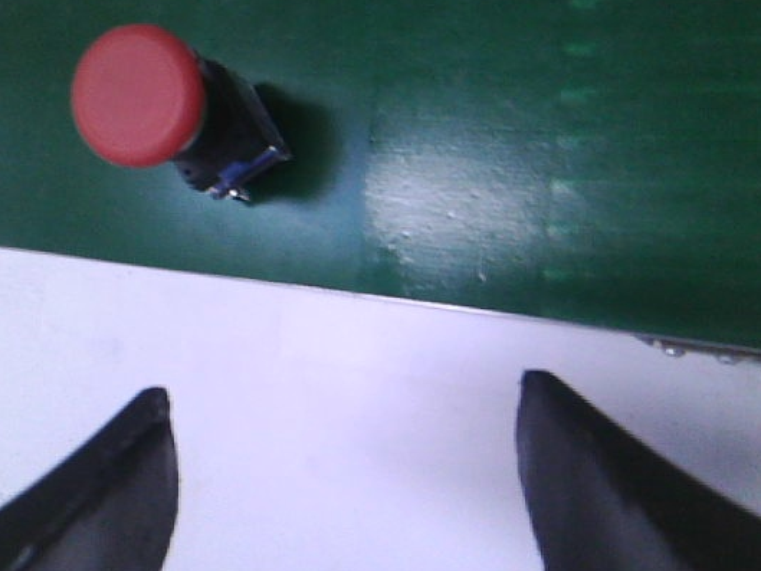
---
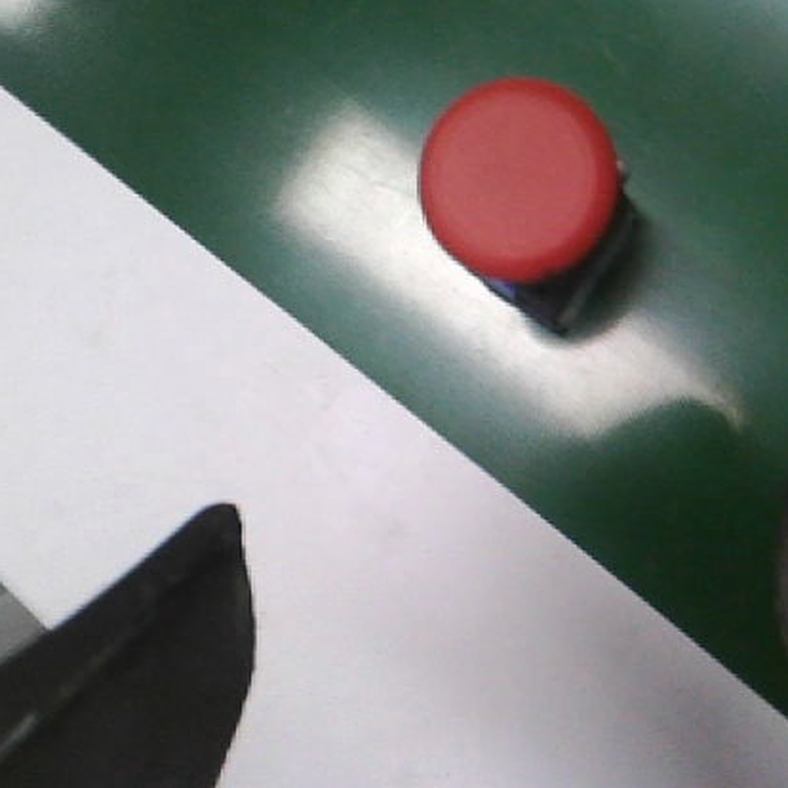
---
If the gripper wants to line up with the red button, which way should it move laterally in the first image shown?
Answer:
Left
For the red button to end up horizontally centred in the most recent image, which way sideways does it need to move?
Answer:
Left
